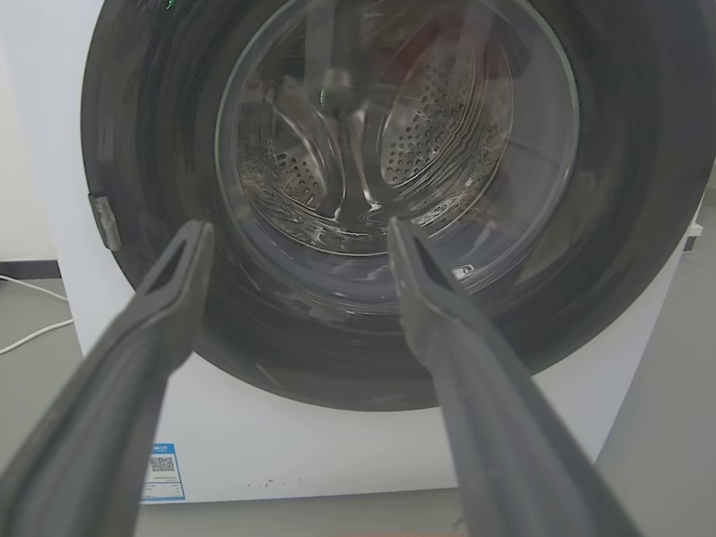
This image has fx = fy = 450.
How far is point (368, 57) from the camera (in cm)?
38.9
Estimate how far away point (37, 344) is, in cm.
89.6
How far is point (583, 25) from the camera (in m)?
0.322
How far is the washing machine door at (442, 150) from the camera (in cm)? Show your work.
True span ≈ 48.8 cm
Edges: (83, 150), (715, 150)
Apparent span = 715 − 83 = 632 px
Depth = focal length × true span / apparent span = 450 × 48.8 / 632 = 34.7 cm
